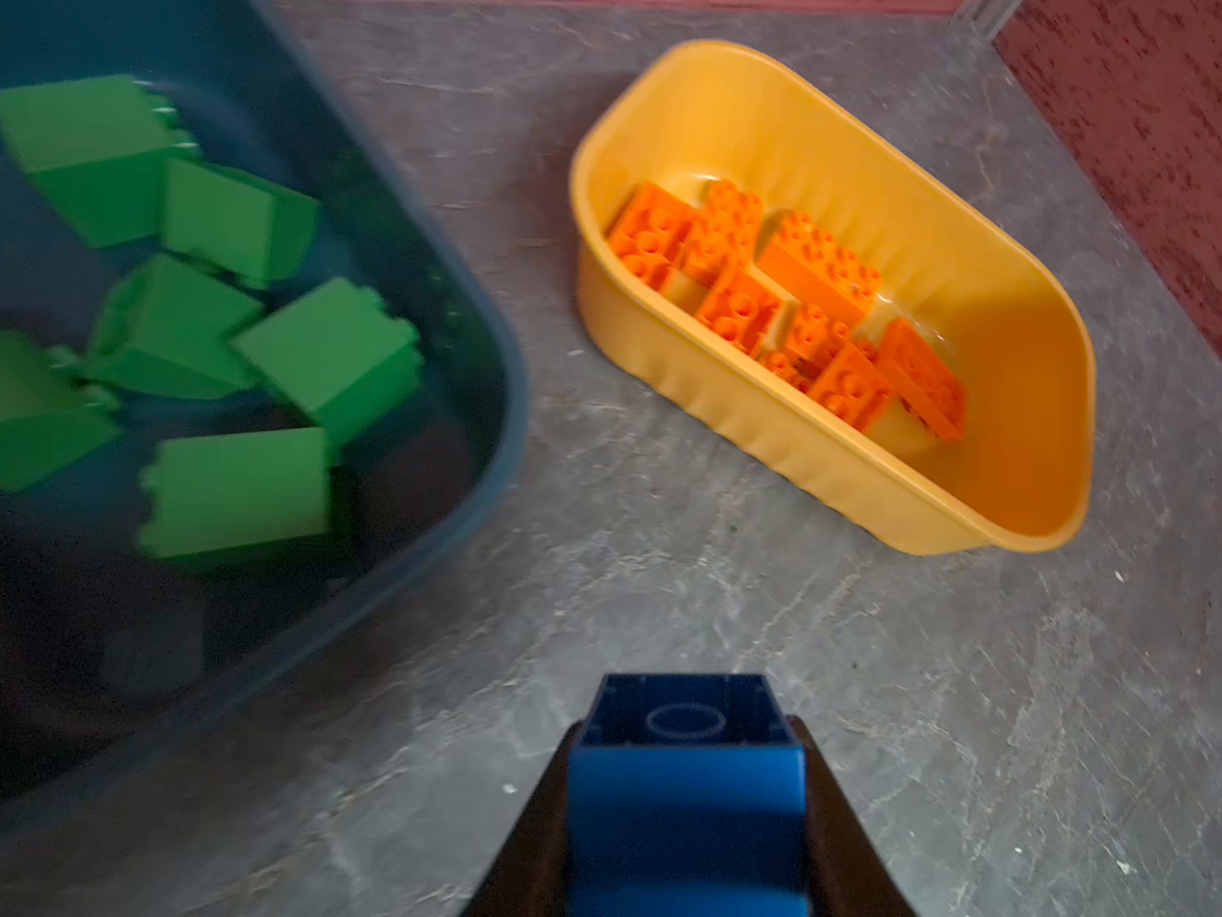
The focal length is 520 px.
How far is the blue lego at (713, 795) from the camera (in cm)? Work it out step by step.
Actual size ≈ 3.2 cm
Edge pixels: (567, 795), (806, 795)
Size in pixels = 806 − 567 = 239 px
Distance = focal length × actual size ÷ size in pixels = 520 × 3.2 ÷ 239 = 7.0 cm
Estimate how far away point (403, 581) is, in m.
0.123
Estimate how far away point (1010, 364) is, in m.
0.289
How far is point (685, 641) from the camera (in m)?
0.206
